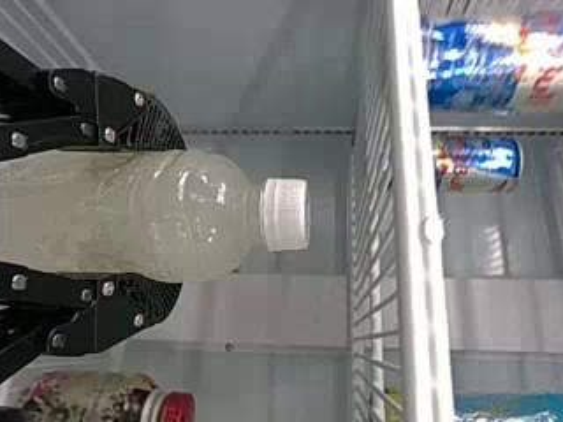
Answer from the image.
The straight-line distance between the point at (467, 273) and the pale bottle at (201, 215) is 0.426 metres.
From the camera's viewpoint, the closer of the point at (465, 366) and the pale bottle at (201, 215) is the pale bottle at (201, 215).
The real-world distance between the point at (491, 262) and the point at (46, 44) is approximately 0.550 metres.
The range from the camera to the point at (148, 178) is 0.147 metres.
The point at (46, 44) sits 0.375 metres from the camera.
Between the point at (162, 273) and the point at (491, 262), the one lying at greater depth is the point at (491, 262).
